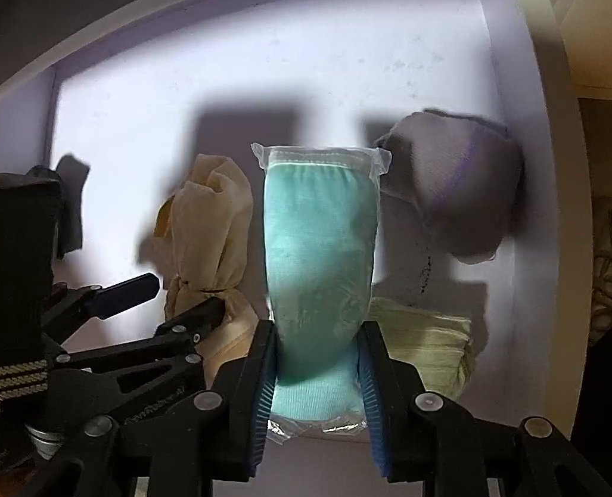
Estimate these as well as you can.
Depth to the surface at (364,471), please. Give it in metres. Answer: 0.223 metres from the camera.
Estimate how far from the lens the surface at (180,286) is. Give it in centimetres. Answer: About 19.4 centimetres from the camera.
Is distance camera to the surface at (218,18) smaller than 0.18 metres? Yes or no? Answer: no
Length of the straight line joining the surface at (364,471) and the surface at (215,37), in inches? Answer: approx 14.5 inches
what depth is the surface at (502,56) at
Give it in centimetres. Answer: The camera is 19.9 centimetres from the surface at (502,56).
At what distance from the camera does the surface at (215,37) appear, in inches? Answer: 11.1 inches.
